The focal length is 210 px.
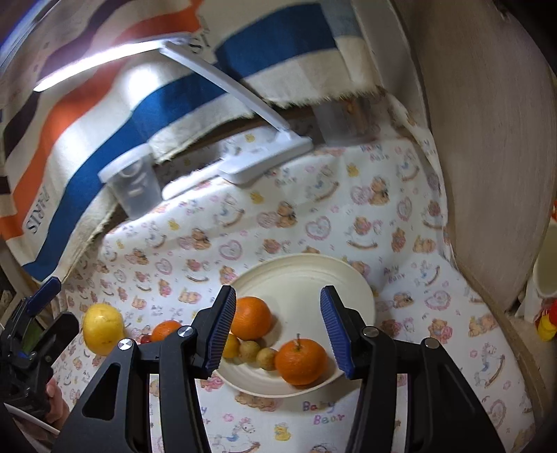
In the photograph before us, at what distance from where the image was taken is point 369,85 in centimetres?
15.0

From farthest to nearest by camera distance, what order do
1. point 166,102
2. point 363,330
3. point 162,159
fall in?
point 162,159 → point 166,102 → point 363,330

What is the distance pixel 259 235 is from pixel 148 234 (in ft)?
0.60

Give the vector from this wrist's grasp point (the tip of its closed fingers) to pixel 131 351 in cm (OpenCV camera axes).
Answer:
(-5.7, 0.8, -7.1)

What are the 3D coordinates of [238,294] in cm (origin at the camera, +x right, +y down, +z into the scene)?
(-5.5, 8.2, 28.4)

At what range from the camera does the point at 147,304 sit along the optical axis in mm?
335

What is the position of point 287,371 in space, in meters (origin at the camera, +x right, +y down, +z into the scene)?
(0.008, 0.114, 0.153)

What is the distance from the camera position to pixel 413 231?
0.27 meters

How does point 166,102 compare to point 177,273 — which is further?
point 177,273

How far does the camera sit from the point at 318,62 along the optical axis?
160mm

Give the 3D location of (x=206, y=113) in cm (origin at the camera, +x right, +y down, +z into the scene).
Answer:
(-11.8, -20.1, 29.8)

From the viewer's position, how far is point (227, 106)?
30.8cm

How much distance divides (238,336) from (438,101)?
371 mm

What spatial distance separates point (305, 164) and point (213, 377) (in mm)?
280

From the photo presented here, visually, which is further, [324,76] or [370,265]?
[370,265]

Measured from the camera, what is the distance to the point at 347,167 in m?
0.26

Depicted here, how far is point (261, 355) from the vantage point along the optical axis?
0.596ft

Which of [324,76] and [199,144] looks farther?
[199,144]

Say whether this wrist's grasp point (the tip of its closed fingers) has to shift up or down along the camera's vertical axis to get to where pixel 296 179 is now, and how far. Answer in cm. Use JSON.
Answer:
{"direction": "up", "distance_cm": 10.7}

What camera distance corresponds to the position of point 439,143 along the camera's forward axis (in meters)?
0.21

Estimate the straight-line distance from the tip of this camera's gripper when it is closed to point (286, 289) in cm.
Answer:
14.8

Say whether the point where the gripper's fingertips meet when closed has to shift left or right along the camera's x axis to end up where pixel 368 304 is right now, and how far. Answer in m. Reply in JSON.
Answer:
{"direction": "right", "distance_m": 0.091}

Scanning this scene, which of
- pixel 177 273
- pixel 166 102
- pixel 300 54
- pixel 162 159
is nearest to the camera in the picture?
pixel 300 54

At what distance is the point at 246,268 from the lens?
0.32 meters

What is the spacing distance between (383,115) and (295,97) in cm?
16.8

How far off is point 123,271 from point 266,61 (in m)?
0.43

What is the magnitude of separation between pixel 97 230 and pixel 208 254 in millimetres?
228
